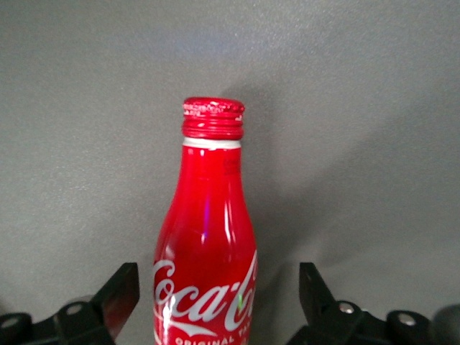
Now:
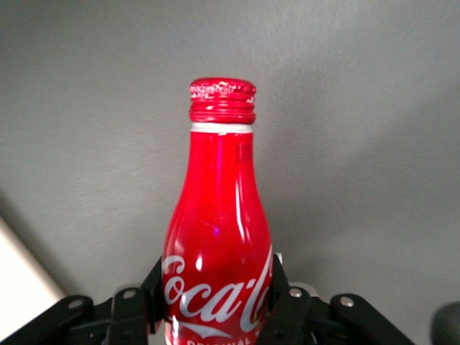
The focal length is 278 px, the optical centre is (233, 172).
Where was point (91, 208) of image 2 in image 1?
[10, 218]
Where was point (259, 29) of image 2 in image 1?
out of view
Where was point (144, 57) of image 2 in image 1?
[65, 26]
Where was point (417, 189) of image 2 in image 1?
[408, 191]
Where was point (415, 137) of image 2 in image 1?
[406, 128]
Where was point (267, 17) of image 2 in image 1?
out of view
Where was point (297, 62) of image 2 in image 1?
[260, 34]
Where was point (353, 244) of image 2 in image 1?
[331, 258]
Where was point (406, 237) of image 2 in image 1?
[395, 250]
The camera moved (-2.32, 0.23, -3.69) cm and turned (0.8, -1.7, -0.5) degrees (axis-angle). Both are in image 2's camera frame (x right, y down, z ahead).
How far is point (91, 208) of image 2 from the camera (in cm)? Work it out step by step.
Match in image 1: (10, 218)
Lens distortion: small
Without the rotation = (10, 218) rotated by (-0.8, 1.7, 0.5) degrees = (22, 219)
Disparity in x = 22 - 91 = -69 px
Pixels from centre = 22 - 233 = -211 px
Depth = (focal length * move right - pixels from centre * move ahead) / disparity = (278 * (-2.32) - (-211) * (-3.69)) / (-69) = (-644.96 - 778.59) / (-69) = -1423.55 / (-69) = 20.6 cm
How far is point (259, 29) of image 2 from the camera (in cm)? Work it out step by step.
Match in image 1: out of view, so can't triangulate
Estimated depth: about 17.6 cm
